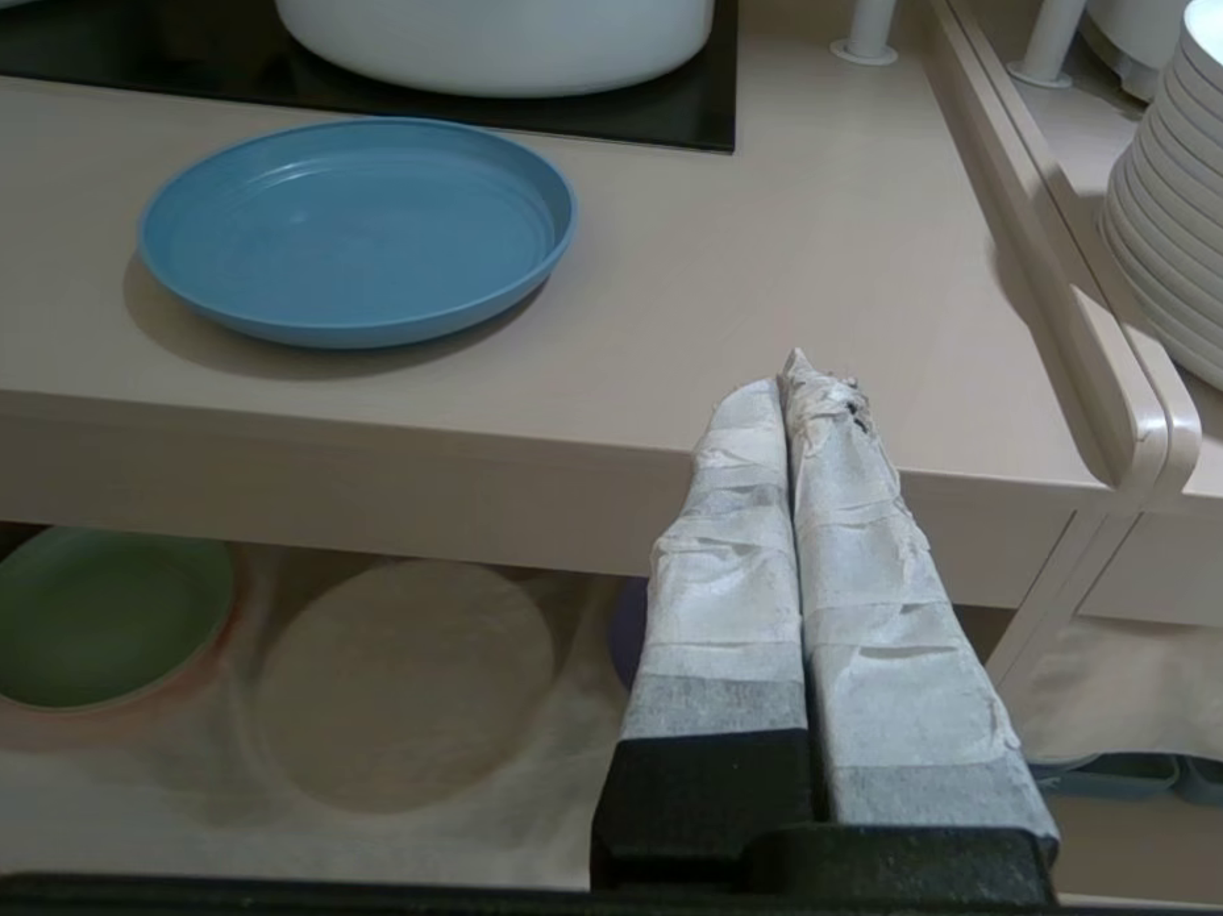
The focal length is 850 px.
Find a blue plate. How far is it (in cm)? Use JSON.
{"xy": [357, 233], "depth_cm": 43.0}
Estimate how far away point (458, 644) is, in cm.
72.8
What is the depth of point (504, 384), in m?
0.37
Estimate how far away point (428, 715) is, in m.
0.69
